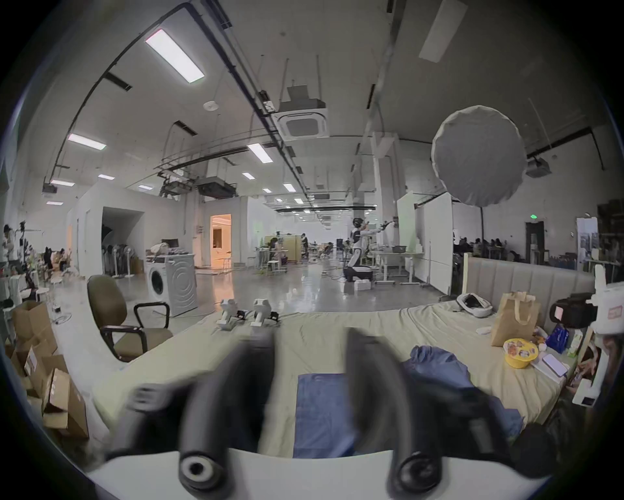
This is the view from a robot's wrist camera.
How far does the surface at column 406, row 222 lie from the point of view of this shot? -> 13.8 ft
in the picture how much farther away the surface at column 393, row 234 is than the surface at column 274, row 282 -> 3.3 ft
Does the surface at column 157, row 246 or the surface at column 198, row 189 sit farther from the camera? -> The surface at column 198, row 189
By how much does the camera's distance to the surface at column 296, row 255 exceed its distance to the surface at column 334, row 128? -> 6.4 ft
